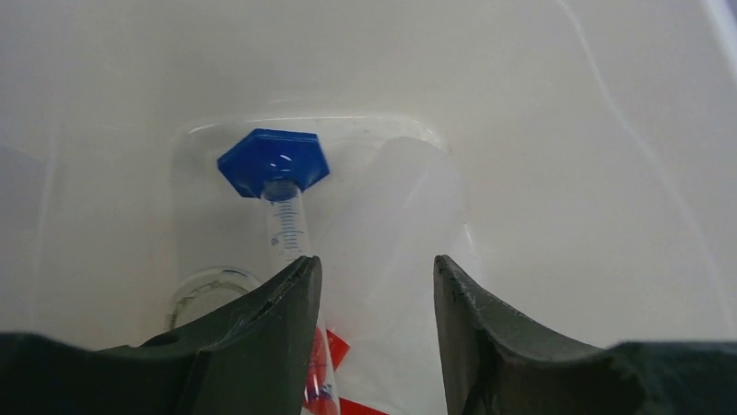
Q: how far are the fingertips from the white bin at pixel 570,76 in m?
0.139 meters
